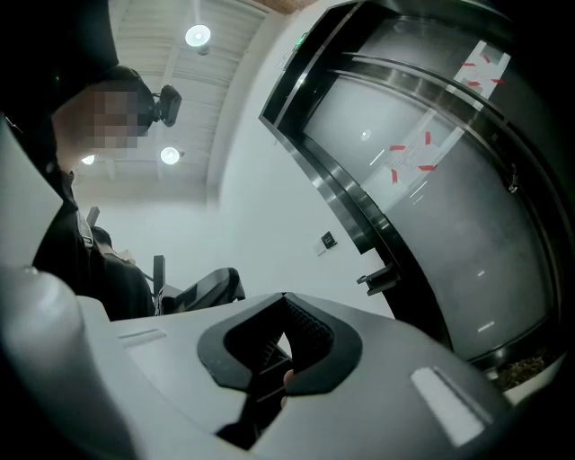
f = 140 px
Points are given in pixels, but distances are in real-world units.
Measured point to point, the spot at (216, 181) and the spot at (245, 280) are 3.97 m apart.
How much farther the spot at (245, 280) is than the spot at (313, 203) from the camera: 1.19 m.
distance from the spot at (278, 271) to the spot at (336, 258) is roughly 0.72 m
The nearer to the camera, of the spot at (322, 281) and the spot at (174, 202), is the spot at (322, 281).
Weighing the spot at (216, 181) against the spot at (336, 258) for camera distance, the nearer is the spot at (336, 258).
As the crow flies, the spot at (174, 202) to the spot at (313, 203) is 4.65 m.
